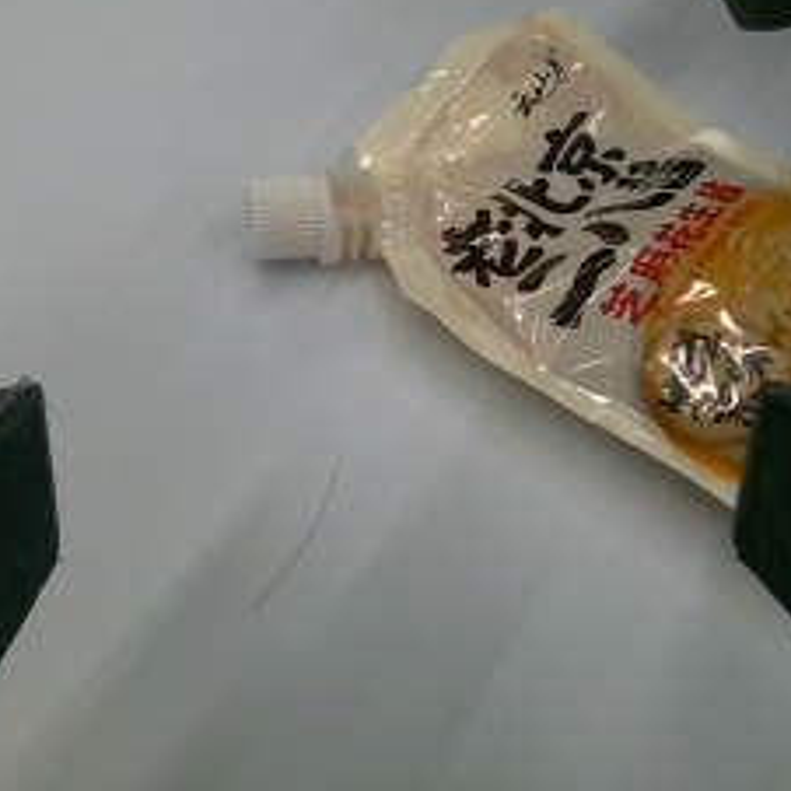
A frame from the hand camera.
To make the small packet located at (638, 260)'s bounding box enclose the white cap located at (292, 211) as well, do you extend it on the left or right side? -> left
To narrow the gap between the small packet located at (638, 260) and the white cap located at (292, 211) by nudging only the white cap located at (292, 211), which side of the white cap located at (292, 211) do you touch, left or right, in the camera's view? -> left
